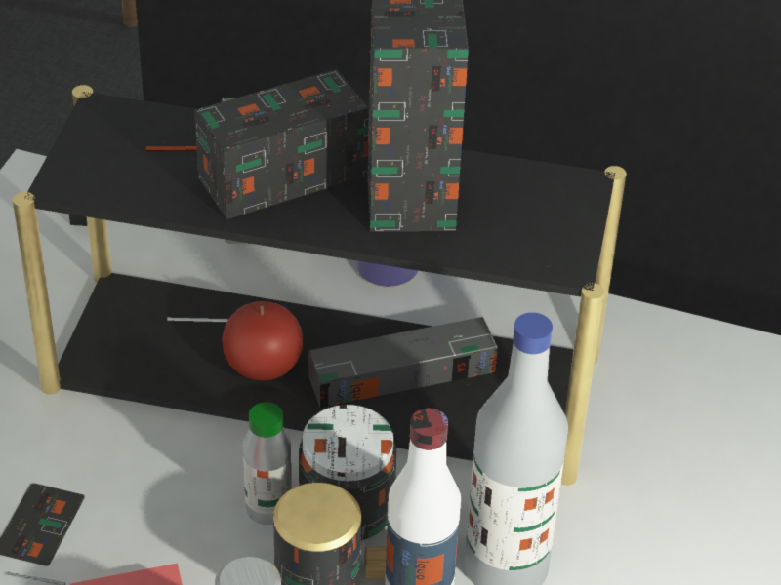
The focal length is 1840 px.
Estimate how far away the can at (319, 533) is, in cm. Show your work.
True size ≈ 7.2 cm
Edge pixels: (273, 533), (360, 533)
Size in pixels = 360 − 273 = 87 px
Depth = focal length × true size ÷ size in pixels = 1840 × 7.2 ÷ 87 = 152.3 cm
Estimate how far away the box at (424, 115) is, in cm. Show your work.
True size ≈ 7.8 cm
Edge pixels: (369, 114), (462, 117)
Size in pixels = √((462 − 369)² + (117 − 114)²) = 93 px
Depth = focal length × true size ÷ size in pixels = 1840 × 7.8 ÷ 93 = 154.3 cm
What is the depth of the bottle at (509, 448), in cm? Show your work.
True size ≈ 7.4 cm
Edge pixels: (475, 445), (564, 453)
Size in pixels = √((564 − 475)² + (453 − 445)²) = 89 px
Depth = focal length × true size ÷ size in pixels = 1840 × 7.4 ÷ 89 = 153.0 cm
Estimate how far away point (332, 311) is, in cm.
186.5
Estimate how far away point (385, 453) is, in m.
1.608
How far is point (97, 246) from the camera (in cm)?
186.2
